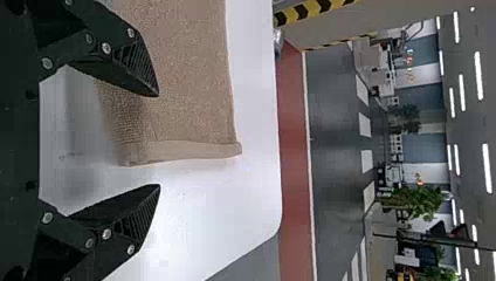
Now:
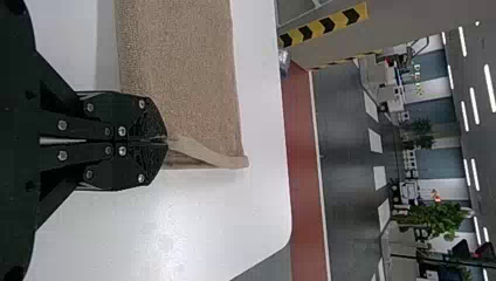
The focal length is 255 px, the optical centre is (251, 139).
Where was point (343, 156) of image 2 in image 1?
[333, 139]
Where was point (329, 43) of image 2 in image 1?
[325, 24]
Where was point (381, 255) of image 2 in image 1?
[364, 235]
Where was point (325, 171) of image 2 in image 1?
[315, 153]
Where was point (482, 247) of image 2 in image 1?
[457, 228]
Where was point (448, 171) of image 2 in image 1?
[432, 156]
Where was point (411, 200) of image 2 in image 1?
[395, 183]
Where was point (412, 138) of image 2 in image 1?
[400, 123]
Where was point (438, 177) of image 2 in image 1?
[422, 161]
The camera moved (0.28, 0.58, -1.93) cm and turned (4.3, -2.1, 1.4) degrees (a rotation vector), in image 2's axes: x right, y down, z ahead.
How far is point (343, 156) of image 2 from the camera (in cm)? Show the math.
In image 1: (333, 139)
Lens distortion: small
With the camera's turn undone = (333, 139) rotated by (-4.3, 2.1, -1.4) degrees = (344, 156)
Disparity in x = 344 - 343 = 1 px, too small to triangulate
Depth by eye ~ 392.1 cm
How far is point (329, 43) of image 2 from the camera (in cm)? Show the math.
In image 1: (325, 24)
Lens distortion: small
With the camera's turn undone = (325, 24) rotated by (-4.3, 2.1, -1.4) degrees = (330, 43)
Disparity in x = 330 - 329 = 1 px, too small to triangulate
Depth by eye ~ 231.6 cm
